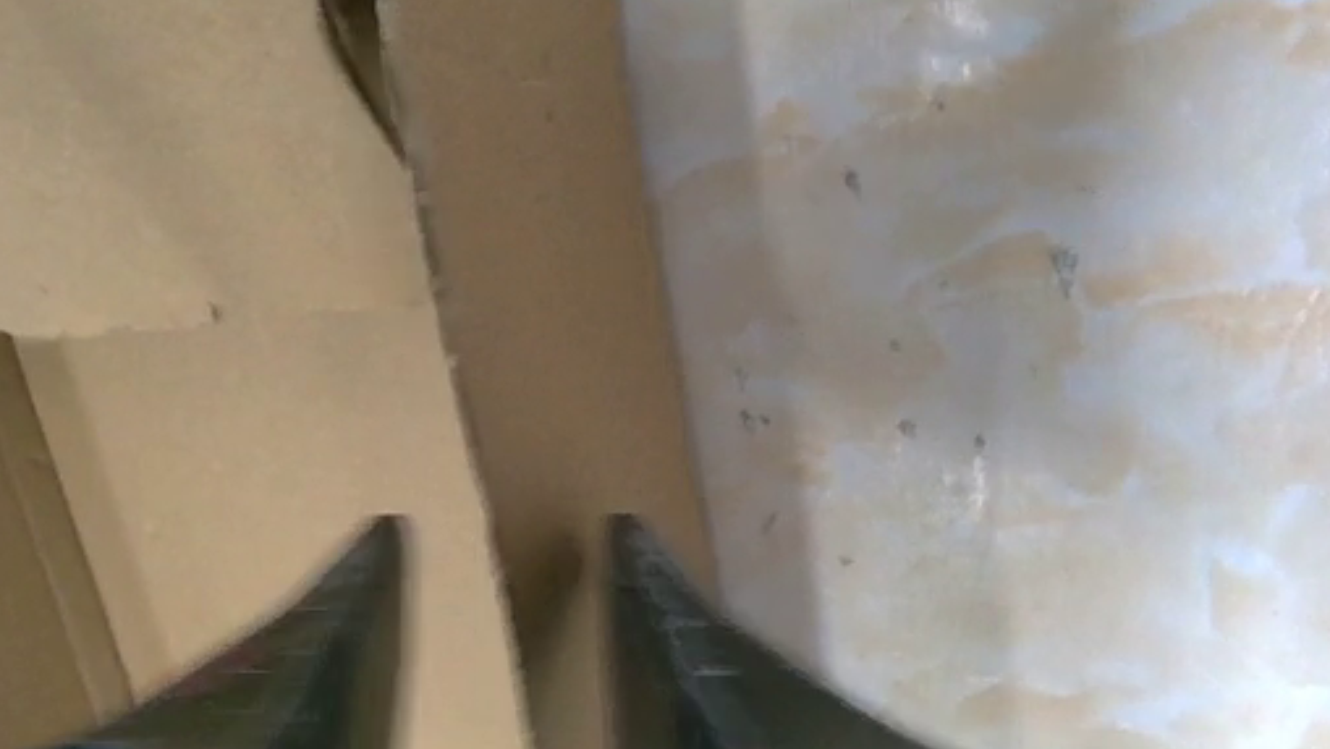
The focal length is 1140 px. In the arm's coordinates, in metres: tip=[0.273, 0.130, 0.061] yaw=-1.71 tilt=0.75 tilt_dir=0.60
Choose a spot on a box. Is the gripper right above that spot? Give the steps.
Box: at (192, 189)
Where the gripper would land: (652, 433)
Gap right in the picture: about -0.043 m
Gap up in the picture: about 0.042 m
Picture right, in the arm's axes = (cos(yaw), sin(yaw)) = (cos(-1.71), sin(-1.71)) = (-0.139, -0.990)
Picture up, in the arm's axes = (-sin(yaw), cos(yaw)) = (0.990, -0.139)
Move = gap right * picture right + gap up * picture up = -0.043 * (-0.139, -0.990) + 0.042 * (0.990, -0.139) = (0.048, 0.037) m
Goal = tip + move = (0.273, 0.130) + (0.048, 0.037) = (0.321, 0.167) m
Length of the move = sqrt(0.048^2 + 0.037^2) = 0.061 m
Lined up (within 0.02 m)? 0.061 >= 0.02, so no
